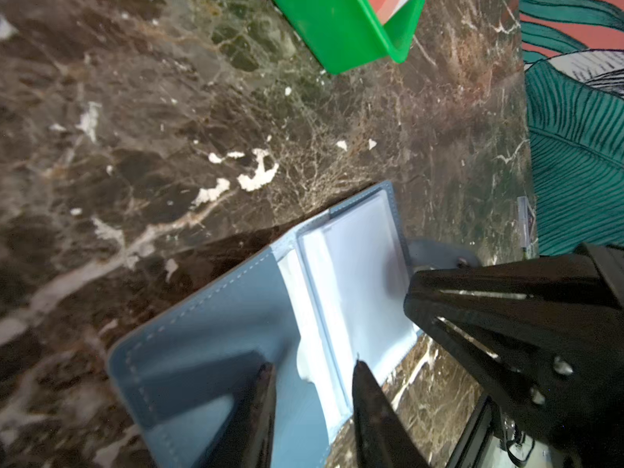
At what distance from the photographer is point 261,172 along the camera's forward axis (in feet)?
0.363

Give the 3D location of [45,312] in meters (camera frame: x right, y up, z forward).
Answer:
(-0.070, -0.019, 0.069)

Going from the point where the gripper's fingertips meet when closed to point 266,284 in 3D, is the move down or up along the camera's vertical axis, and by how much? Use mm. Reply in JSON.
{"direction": "up", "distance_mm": 29}

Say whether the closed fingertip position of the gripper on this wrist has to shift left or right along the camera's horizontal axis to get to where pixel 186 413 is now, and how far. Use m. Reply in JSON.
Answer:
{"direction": "left", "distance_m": 0.042}

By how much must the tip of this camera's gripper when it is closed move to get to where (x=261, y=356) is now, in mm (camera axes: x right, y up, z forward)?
(-20, 2, 11)

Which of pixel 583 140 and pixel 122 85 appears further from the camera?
pixel 583 140

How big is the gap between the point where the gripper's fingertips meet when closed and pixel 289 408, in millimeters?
33

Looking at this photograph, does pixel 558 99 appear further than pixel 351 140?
Yes

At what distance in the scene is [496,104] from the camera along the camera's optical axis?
0.332m

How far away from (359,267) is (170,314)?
0.315 feet

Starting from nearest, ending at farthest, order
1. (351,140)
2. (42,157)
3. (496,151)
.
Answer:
(42,157) < (351,140) < (496,151)

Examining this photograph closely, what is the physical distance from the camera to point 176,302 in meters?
0.089

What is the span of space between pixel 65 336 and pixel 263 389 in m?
0.056

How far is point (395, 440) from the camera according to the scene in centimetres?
6.3

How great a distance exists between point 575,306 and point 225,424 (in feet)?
0.435

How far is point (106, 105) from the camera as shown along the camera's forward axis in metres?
0.076

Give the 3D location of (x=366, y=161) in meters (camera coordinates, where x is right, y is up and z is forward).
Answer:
(0.033, 0.041, 0.158)

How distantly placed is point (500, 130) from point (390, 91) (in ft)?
0.840

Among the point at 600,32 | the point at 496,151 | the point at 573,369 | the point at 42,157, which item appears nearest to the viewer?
the point at 42,157

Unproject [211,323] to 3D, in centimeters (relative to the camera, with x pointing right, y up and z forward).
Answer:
(-3.6, -3.0, 9.5)

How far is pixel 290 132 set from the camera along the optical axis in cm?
12.1

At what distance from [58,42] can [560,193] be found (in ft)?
2.256

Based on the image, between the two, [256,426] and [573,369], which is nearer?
[256,426]

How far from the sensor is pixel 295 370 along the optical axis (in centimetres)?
11.9

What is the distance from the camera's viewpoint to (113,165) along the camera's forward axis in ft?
0.255

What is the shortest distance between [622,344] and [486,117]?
11.77 inches

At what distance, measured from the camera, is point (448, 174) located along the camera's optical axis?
23.4cm
